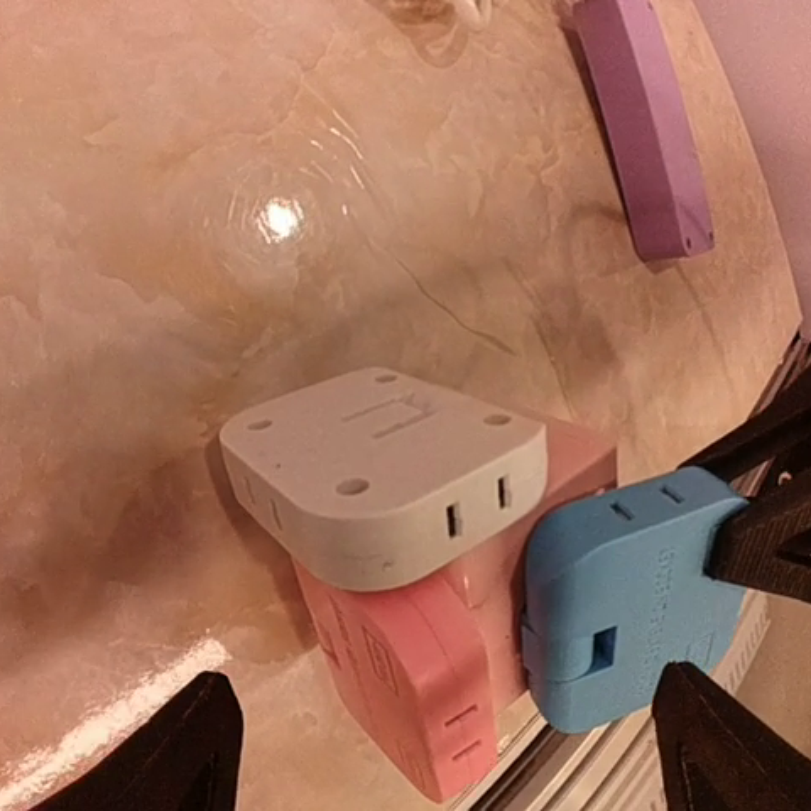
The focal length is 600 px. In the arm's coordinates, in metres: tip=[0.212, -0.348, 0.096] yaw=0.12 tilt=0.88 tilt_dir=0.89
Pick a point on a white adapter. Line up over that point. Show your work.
White adapter: pixel (377, 472)
Where the gripper would land: (423, 693)
Gap right in the picture ≈ -0.002 m
Gap up in the picture ≈ 0.041 m
Picture right, in the arm's axes = (cos(yaw), sin(yaw)) = (cos(0.12), sin(0.12)) = (0.993, 0.120)
Picture up, in the arm's axes = (-sin(yaw), cos(yaw)) = (-0.120, 0.993)
Move = gap right * picture right + gap up * picture up = -0.002 * (0.993, 0.120) + 0.041 * (-0.120, 0.993) = (-0.007, 0.040) m
Target = tip + move = (0.212, -0.348) + (-0.007, 0.040) = (0.205, -0.308) m
Length of the move = sqrt((-0.007)^2 + 0.040^2) = 0.041 m
Lined up before the move (within 0.02 m)? 0.041 >= 0.02, so no
